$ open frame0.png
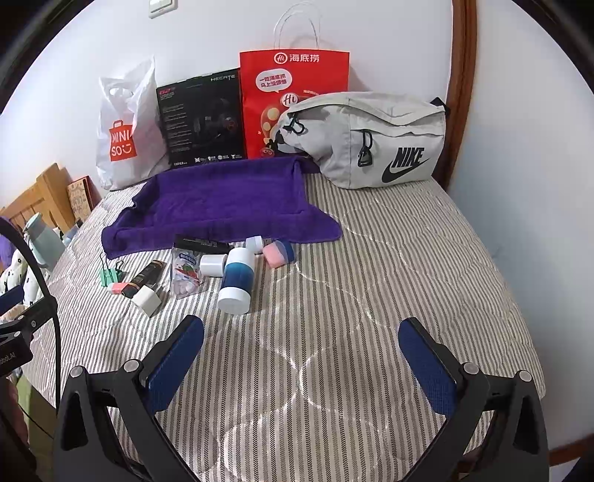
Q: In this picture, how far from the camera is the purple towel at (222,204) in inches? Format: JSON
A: {"answer_in": 15.2}
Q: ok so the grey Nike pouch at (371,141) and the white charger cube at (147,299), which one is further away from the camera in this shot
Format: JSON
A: {"answer": "grey Nike pouch"}
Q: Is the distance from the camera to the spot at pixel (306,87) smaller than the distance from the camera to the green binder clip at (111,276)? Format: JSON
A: {"answer": false}
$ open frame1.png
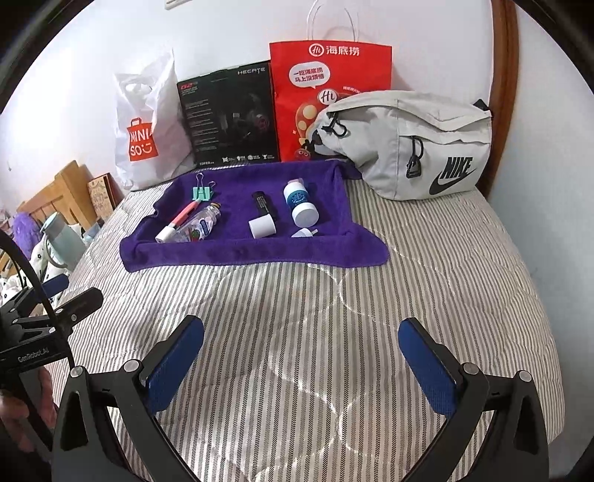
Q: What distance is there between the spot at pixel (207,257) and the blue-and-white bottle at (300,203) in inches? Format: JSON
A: {"answer_in": 5.9}
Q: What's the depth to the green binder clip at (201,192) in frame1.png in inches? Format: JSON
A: {"answer_in": 15.5}
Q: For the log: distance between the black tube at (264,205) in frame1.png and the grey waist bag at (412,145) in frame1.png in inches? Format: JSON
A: {"answer_in": 9.9}
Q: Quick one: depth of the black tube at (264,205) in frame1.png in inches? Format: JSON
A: {"answer_in": 14.0}
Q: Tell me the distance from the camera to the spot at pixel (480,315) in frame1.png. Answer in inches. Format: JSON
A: {"answer_in": 8.5}
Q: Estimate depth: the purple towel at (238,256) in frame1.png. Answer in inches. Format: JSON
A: {"answer_in": 11.3}
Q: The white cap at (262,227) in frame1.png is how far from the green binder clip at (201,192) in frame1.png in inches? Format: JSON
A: {"answer_in": 7.2}
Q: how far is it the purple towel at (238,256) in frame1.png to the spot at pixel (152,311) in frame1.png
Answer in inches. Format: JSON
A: {"answer_in": 5.7}
